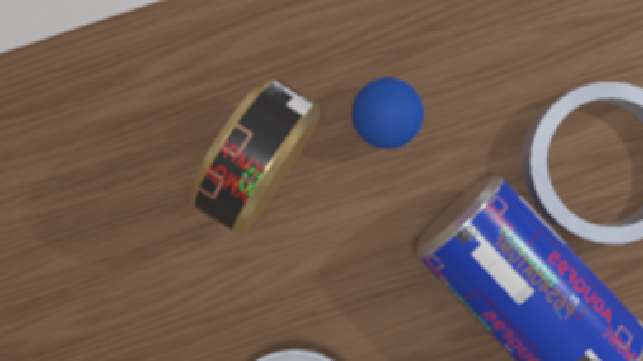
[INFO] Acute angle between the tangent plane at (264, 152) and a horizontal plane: 8 degrees
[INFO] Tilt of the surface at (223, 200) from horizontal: 40 degrees
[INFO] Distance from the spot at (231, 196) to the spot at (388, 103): 0.103 meters
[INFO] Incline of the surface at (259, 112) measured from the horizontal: 30 degrees
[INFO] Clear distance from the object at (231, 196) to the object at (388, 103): 0.020 meters
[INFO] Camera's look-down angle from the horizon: 87 degrees
